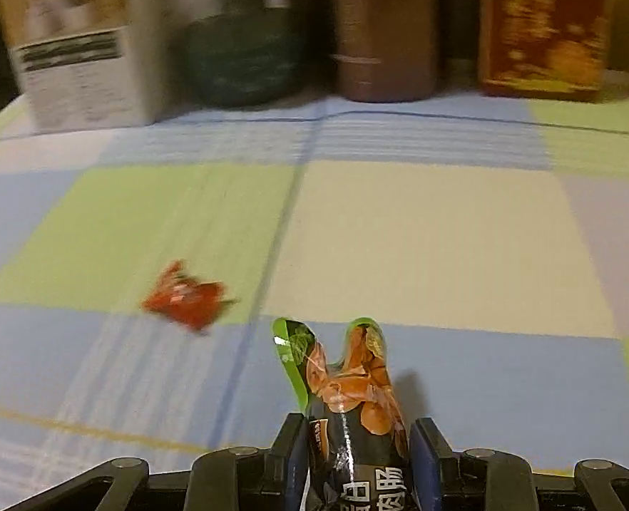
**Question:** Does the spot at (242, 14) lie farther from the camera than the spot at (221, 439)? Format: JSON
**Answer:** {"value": true}

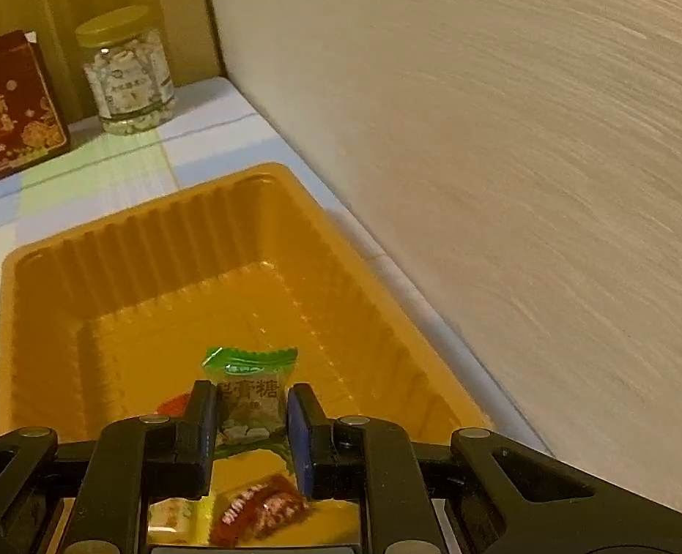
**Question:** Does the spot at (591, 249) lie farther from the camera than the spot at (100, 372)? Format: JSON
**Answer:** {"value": false}

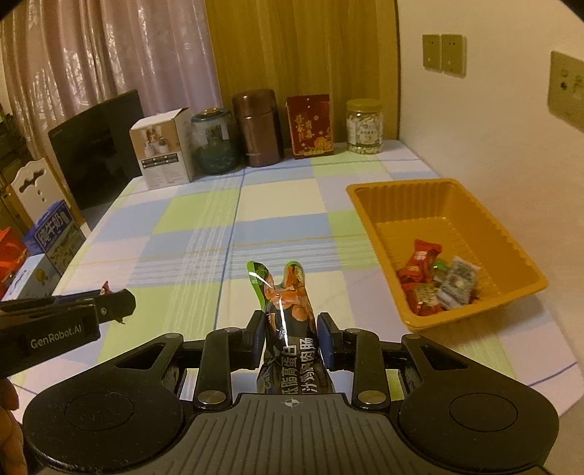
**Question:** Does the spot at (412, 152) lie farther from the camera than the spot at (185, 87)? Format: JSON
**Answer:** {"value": false}

